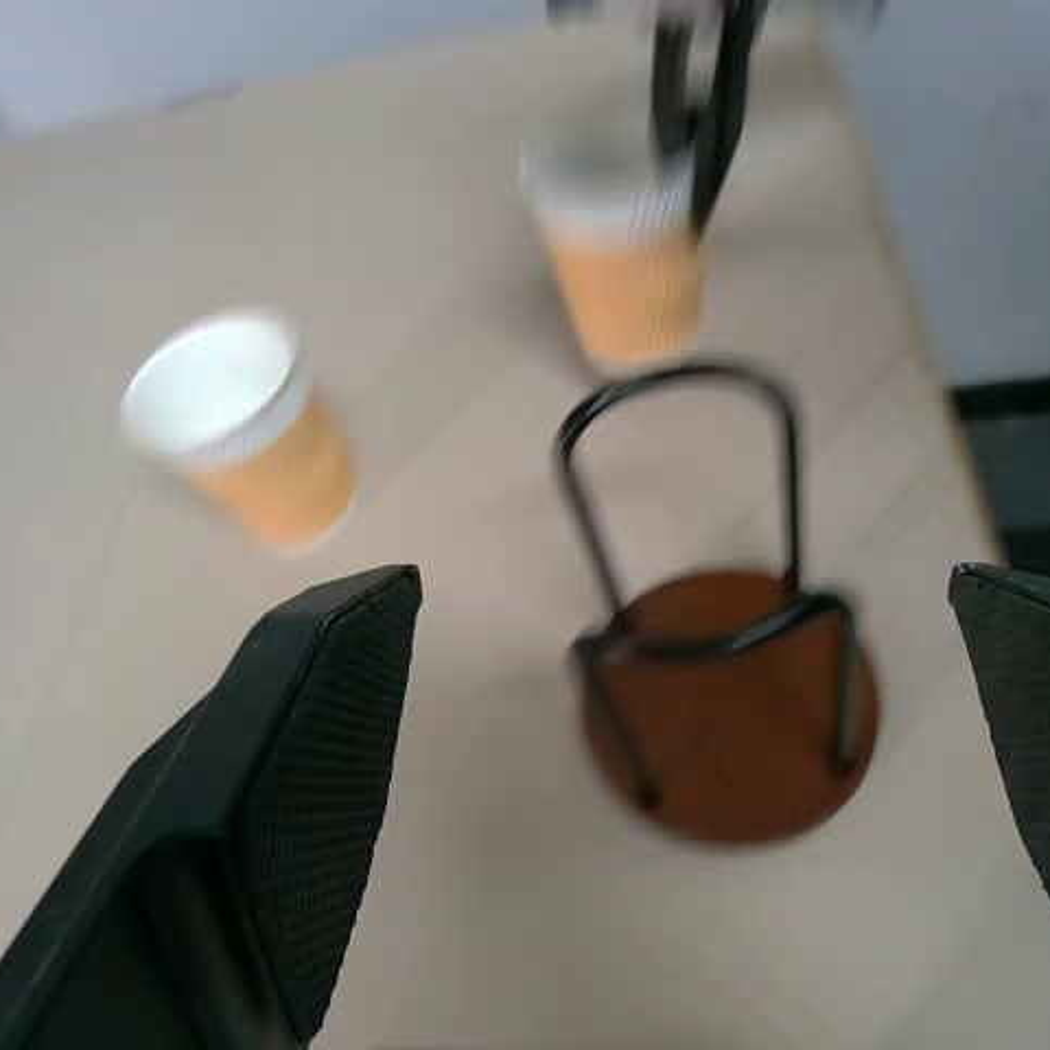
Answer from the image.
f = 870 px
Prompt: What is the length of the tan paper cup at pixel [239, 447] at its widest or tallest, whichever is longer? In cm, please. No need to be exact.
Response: 10 cm

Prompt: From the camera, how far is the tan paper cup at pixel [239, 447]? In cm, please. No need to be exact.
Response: 33 cm

